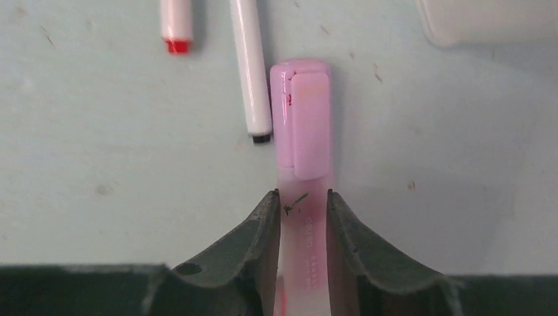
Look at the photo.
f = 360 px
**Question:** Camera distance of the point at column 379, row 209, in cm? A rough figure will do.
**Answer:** It's 17 centimeters away.

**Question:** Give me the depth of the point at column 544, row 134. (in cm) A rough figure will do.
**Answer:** Depth: 18 centimeters.

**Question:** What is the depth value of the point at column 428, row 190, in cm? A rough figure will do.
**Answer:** Depth: 17 centimeters.

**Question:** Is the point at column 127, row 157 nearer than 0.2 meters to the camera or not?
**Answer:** Yep.

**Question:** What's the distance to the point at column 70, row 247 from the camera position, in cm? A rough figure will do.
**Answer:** Roughly 14 centimeters from the viewpoint.

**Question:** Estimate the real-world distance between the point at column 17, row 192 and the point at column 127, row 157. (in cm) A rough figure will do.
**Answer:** About 4 centimeters apart.

